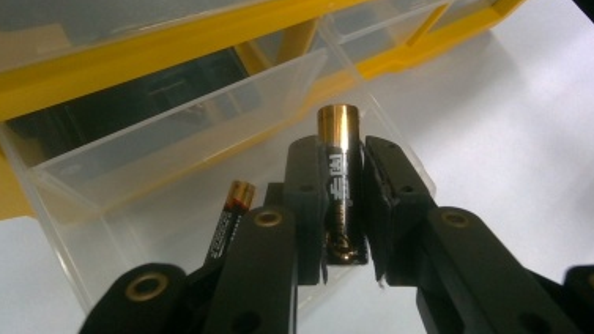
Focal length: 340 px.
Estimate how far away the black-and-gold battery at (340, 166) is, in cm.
9.0
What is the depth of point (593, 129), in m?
0.335
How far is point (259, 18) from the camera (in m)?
0.121
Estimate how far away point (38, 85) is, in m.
0.090
